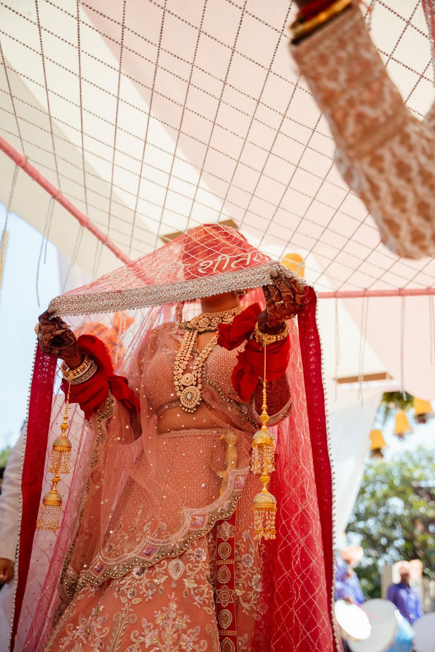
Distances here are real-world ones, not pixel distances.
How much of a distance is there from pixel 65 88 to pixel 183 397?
5.47ft

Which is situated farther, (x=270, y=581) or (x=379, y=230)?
(x=270, y=581)

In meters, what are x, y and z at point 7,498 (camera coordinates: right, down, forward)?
(-1.02, 0.84, 3.04)

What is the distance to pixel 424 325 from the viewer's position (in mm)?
3718

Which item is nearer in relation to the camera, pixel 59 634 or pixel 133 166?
pixel 59 634

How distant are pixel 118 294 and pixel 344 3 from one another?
1.39 meters

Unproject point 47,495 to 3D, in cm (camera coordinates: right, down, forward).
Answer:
(-56, 56, 207)

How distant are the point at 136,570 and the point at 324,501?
0.62m

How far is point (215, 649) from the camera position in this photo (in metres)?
1.78

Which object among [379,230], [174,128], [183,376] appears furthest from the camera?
[174,128]

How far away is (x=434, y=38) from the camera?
66.2 inches

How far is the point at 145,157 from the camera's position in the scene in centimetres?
336

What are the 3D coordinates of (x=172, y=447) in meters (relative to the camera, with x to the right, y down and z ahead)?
(-0.16, 0.43, 2.19)

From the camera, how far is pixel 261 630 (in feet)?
6.42

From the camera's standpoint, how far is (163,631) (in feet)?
5.73

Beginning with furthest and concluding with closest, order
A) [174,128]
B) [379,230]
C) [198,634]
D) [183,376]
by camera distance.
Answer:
[174,128] → [183,376] → [198,634] → [379,230]

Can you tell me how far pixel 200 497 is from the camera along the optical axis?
207 cm

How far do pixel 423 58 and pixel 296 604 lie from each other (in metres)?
2.01

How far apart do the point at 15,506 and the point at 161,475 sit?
1.24 metres

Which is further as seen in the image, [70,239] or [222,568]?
[70,239]

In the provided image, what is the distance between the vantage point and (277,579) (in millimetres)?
1993

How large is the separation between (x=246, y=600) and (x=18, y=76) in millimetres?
2535

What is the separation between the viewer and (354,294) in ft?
11.1
